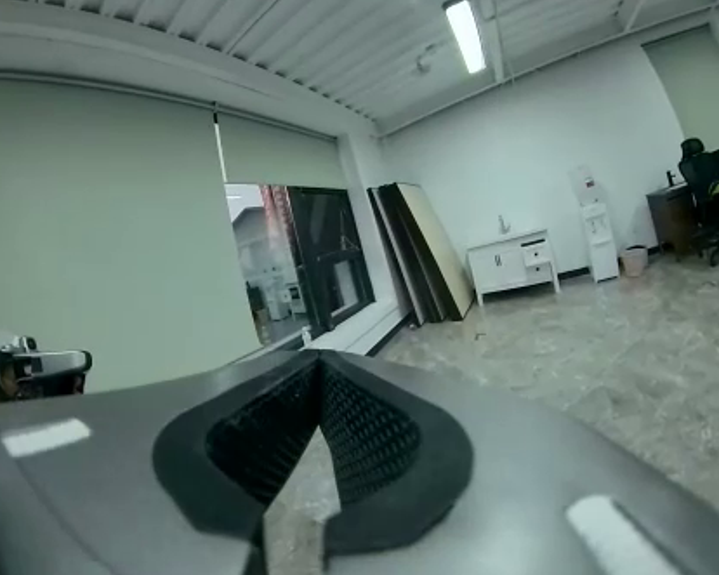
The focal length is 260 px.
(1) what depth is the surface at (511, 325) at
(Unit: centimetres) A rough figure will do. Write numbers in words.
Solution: two hundred sixty centimetres
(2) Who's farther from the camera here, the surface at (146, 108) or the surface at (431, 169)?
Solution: the surface at (431, 169)
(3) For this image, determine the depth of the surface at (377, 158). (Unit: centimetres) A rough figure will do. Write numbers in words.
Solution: three hundred sixty-nine centimetres
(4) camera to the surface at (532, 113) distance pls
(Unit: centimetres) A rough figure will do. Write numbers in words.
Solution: two hundred seventy-seven centimetres
